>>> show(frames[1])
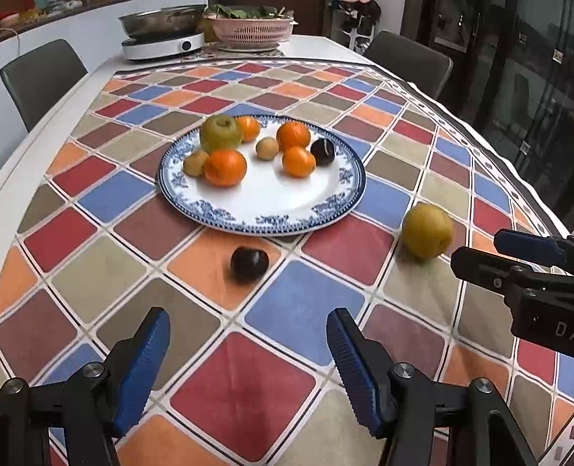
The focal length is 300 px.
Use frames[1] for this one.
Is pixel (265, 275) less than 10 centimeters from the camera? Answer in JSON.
{"result": false}
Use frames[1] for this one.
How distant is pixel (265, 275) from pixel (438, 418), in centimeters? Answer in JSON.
{"result_cm": 16.7}
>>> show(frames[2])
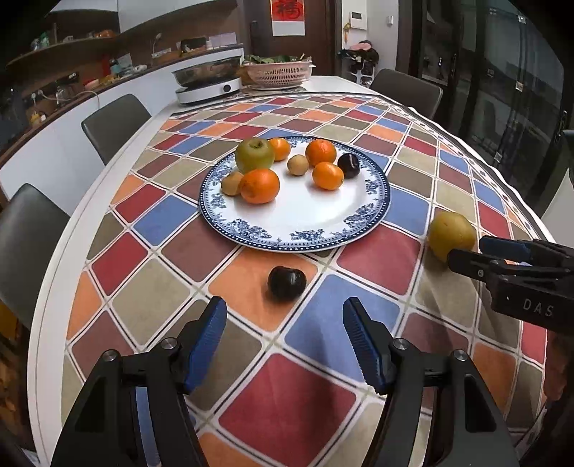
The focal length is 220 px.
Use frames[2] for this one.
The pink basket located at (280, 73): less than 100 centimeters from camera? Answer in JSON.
{"result": true}
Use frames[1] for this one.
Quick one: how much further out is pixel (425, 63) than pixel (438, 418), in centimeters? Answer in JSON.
{"result_cm": 60.8}
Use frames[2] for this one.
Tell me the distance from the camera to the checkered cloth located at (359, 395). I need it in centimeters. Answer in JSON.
{"result_cm": 11.3}
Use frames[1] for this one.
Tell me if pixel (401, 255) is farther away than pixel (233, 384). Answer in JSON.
{"result": true}
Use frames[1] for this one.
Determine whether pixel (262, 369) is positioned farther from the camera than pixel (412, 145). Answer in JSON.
{"result": false}
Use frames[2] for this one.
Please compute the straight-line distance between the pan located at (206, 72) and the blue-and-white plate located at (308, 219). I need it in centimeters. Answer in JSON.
{"result_cm": 67.3}
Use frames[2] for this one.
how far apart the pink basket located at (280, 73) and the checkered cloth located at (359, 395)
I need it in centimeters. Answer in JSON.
{"result_cm": 78.4}
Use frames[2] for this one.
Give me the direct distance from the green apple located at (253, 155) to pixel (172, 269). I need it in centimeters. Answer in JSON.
{"result_cm": 14.8}
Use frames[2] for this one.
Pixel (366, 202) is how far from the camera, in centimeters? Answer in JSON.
{"result_cm": 21.3}
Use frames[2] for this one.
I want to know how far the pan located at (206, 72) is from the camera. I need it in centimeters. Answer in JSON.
{"result_cm": 51.7}
